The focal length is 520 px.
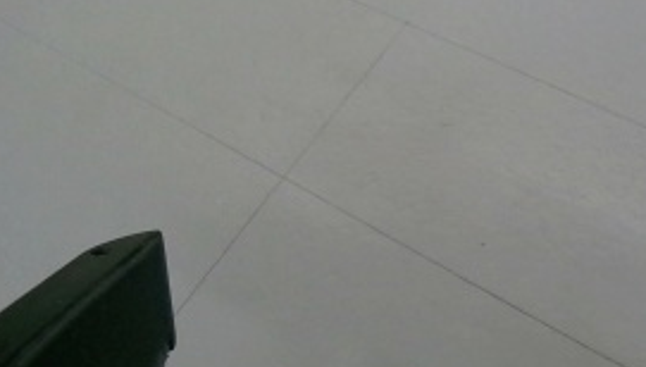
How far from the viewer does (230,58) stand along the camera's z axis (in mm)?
238

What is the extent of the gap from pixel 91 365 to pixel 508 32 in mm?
214

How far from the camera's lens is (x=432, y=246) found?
18.4 cm

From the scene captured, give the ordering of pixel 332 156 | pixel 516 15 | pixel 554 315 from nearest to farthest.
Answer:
pixel 554 315 < pixel 332 156 < pixel 516 15

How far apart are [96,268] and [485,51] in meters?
0.192

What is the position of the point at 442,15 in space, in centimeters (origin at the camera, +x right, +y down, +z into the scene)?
(5.4, -7.6, 23.5)

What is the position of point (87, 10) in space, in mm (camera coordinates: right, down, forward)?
(-109, -80, 261)

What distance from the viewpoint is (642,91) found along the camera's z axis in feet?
0.667

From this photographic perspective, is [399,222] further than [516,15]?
No

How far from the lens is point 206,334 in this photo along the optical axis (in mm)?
179

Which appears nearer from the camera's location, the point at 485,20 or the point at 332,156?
the point at 332,156

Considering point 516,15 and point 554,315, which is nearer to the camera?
point 554,315

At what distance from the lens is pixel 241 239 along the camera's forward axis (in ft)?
0.639

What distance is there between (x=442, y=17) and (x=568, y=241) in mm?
116

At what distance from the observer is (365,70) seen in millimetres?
226

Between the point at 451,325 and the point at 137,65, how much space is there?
17.5 centimetres

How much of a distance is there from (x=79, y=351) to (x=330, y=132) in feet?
0.514

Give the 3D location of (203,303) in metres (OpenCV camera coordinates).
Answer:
(-0.041, 0.043, 0.185)

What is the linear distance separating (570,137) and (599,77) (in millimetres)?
34

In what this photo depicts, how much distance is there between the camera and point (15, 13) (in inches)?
10.46

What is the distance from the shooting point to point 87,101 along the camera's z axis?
0.235m

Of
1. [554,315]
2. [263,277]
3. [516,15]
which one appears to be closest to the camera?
[554,315]

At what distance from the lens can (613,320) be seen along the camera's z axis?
0.533ft
